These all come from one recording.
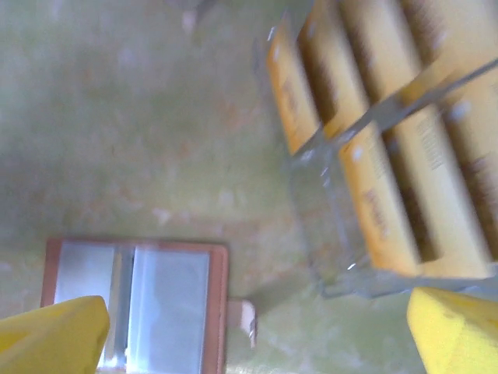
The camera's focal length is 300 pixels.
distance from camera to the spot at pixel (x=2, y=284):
11 inches
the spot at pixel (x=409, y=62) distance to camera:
6 inches
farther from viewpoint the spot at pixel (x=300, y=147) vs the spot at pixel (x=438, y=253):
The spot at pixel (x=300, y=147)
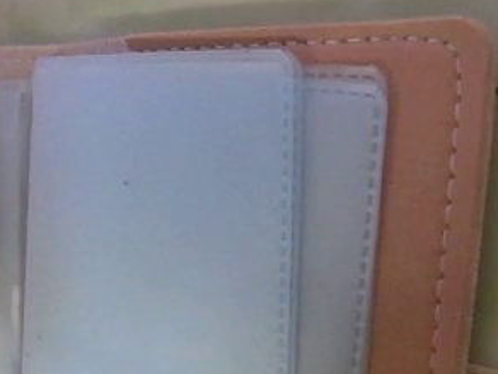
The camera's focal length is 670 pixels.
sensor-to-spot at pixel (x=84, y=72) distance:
4 inches
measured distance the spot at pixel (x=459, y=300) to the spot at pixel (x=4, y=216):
4 inches
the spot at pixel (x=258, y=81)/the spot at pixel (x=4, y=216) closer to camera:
The spot at pixel (x=258, y=81)
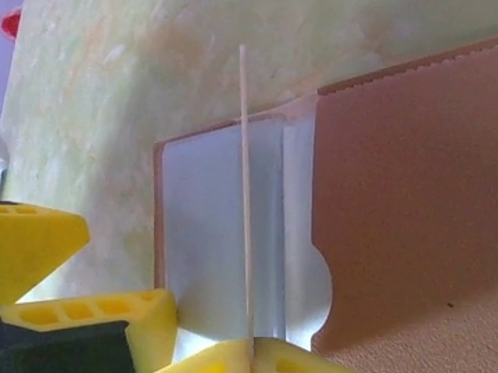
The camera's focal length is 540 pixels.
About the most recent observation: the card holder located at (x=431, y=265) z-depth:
5 inches
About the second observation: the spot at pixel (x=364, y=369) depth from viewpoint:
3 inches
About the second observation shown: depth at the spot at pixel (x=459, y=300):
3 inches
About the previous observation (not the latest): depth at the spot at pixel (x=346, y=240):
3 inches
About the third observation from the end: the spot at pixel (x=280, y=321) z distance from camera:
9 inches
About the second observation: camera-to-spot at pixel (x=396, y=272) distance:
3 inches
